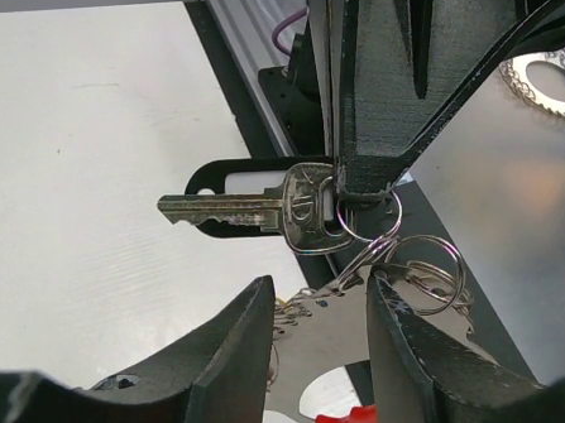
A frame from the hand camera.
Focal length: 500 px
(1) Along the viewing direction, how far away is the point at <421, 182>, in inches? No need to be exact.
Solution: 22 in, roughly.
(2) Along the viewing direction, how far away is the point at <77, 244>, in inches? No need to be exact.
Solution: 18 in, roughly.
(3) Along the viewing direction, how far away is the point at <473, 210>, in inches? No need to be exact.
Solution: 21 in, roughly.
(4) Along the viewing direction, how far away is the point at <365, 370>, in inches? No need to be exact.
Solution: 17 in, roughly.
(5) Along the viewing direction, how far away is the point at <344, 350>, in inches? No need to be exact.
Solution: 7 in, roughly.
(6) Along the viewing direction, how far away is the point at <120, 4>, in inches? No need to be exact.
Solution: 28 in, roughly.
